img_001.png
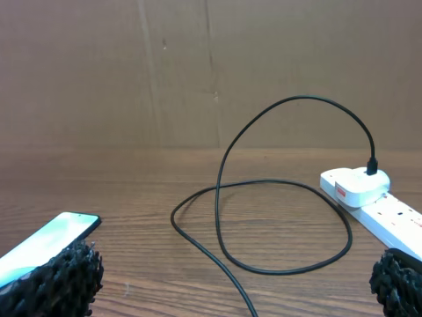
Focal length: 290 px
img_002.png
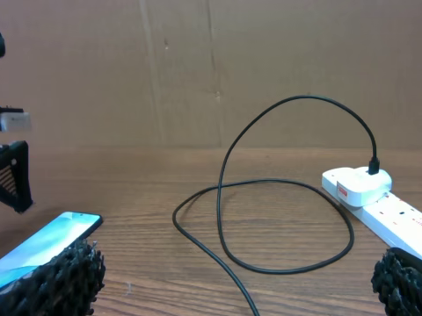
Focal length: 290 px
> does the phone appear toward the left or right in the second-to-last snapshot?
left
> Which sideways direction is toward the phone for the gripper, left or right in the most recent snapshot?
left
